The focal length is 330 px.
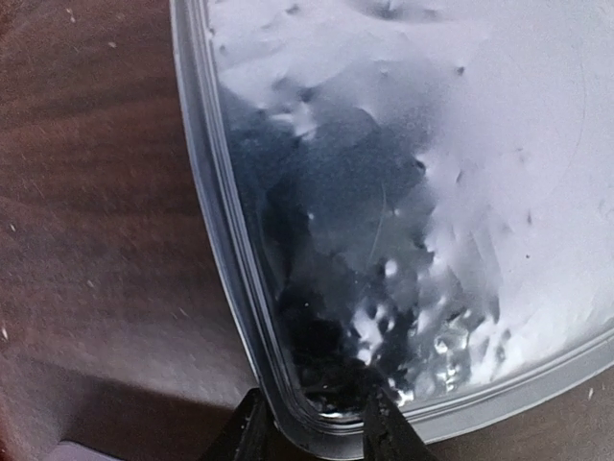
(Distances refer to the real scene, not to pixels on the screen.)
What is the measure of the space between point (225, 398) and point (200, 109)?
0.303 ft

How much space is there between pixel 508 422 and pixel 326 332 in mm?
85

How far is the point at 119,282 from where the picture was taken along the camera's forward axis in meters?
0.095

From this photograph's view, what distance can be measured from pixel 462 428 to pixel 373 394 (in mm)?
41

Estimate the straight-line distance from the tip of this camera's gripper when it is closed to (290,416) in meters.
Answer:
0.010

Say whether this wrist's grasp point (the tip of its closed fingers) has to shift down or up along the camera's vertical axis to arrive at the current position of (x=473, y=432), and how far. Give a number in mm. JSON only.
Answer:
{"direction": "down", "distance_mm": 22}

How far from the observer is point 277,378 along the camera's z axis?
3.70 inches

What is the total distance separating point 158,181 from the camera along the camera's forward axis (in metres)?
0.091

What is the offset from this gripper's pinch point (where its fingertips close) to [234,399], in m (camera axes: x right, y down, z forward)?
(-0.027, 0.002, 0.005)

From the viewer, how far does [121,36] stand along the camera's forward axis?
0.286ft

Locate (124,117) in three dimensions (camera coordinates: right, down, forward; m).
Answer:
(-0.061, -0.036, 0.090)

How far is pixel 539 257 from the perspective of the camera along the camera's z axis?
0.292 feet

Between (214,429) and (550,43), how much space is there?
184 mm

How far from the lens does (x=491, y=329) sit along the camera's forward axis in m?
0.091

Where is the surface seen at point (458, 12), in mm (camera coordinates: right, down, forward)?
(47, -70, 82)

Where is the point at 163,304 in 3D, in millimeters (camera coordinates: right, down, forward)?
(-47, 24, 95)

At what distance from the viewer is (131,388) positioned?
99mm

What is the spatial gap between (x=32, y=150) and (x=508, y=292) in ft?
0.590

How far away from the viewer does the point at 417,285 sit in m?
0.091

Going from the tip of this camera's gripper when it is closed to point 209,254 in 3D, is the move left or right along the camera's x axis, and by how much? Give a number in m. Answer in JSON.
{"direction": "left", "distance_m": 0.032}

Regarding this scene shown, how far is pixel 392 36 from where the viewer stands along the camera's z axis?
8.4cm
